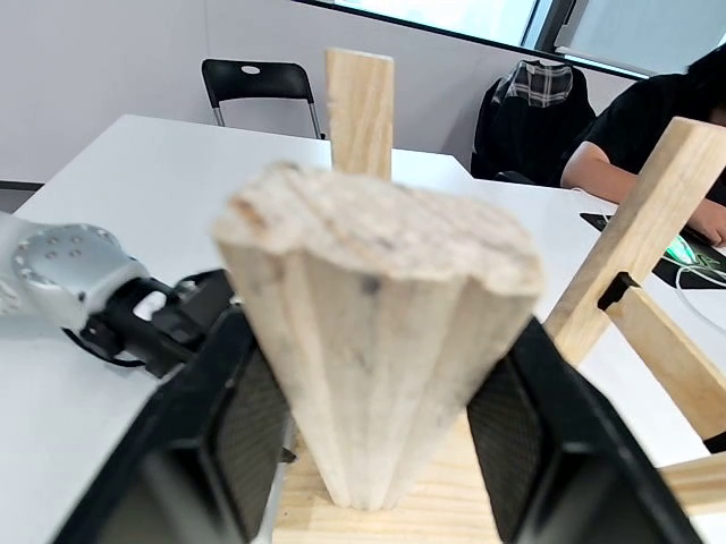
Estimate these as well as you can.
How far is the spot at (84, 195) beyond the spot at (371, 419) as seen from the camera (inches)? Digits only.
13.4
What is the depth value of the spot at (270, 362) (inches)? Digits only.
2.6
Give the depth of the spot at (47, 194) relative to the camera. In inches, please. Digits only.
16.4
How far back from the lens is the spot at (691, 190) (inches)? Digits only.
6.7
